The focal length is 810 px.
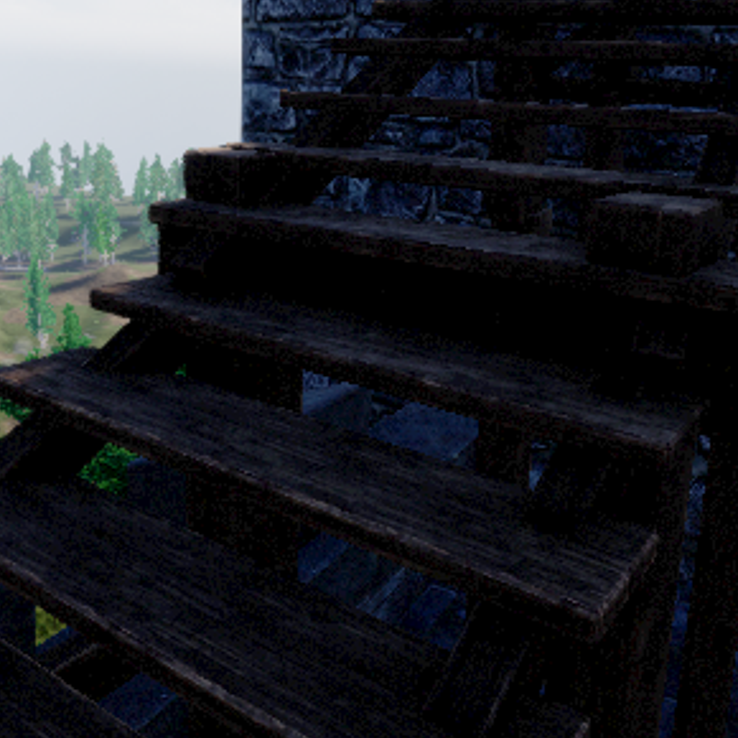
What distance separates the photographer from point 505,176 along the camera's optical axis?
2.29 m

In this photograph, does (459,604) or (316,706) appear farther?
(459,604)

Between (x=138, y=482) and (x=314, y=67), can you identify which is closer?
(x=138, y=482)

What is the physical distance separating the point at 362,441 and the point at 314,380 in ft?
25.3

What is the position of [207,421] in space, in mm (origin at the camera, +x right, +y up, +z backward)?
(-399, -115, -2095)

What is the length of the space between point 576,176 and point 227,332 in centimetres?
106

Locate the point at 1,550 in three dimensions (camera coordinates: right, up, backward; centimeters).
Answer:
(-81, -38, -192)

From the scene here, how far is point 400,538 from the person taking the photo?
161 centimetres

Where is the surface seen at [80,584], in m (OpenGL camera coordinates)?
(-0.60, -0.43, -1.81)

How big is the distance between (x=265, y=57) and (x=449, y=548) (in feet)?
27.6

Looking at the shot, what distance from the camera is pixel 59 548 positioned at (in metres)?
1.93

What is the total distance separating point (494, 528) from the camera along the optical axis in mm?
1647

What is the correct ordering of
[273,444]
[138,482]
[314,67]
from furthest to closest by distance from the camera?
[314,67] → [138,482] → [273,444]

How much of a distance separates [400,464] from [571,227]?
5.92m

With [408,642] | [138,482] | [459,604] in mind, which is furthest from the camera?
[459,604]

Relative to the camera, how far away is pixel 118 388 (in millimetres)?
2288

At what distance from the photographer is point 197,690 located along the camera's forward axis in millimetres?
1557

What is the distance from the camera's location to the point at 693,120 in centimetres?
229

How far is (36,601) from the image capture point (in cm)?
183

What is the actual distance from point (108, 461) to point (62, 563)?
656 inches

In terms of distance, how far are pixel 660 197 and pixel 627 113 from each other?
0.51m

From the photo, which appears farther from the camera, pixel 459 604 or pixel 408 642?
pixel 459 604

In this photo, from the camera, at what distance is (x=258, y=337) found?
7.17 feet
